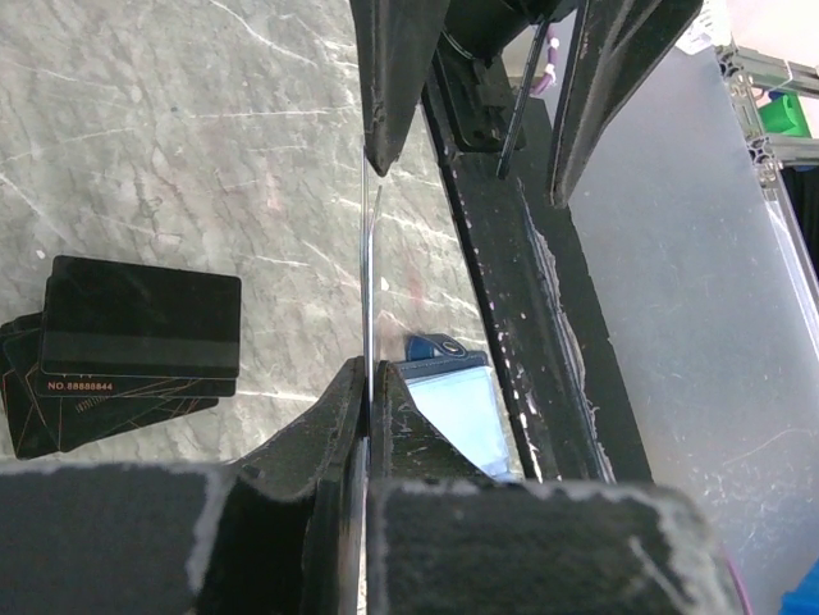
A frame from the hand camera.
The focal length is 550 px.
Q1. Set the gripper width for the black card seen at (141, 320): how wide is it? Use millimetres.
A1. 53

